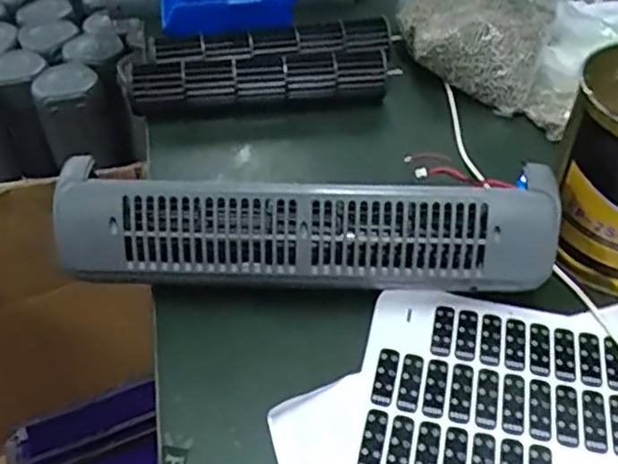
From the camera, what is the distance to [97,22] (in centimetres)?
76.3

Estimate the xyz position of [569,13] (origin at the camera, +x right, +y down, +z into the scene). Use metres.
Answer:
(0.247, -0.207, 0.621)

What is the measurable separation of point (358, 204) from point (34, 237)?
54.9 centimetres

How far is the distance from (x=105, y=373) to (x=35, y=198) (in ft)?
1.435

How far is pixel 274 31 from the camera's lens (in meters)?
0.614

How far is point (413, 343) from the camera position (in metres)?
0.405

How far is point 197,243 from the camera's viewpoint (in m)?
0.403

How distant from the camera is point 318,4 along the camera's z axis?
0.665 metres

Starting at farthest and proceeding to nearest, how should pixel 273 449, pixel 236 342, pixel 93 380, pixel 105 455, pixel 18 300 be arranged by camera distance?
1. pixel 93 380
2. pixel 105 455
3. pixel 18 300
4. pixel 236 342
5. pixel 273 449

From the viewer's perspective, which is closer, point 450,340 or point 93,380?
point 450,340

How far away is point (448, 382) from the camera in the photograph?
38.5cm

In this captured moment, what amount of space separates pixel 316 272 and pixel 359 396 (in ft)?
0.263

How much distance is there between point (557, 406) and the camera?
1.228ft

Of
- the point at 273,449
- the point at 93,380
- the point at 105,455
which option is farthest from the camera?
the point at 93,380

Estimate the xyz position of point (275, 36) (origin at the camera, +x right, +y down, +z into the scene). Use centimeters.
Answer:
(-3.2, -18.4, 61.5)

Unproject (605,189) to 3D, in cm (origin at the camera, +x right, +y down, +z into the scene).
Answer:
(18.3, -2.6, 40.2)

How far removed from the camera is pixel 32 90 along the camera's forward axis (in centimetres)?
73.8

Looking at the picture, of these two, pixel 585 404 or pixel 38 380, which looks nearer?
pixel 585 404

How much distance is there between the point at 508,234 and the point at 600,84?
5.41 inches

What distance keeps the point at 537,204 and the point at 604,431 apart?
13.3 centimetres

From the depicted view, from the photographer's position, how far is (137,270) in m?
0.410

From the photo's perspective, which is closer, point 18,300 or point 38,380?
point 18,300

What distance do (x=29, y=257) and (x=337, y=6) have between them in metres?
0.492
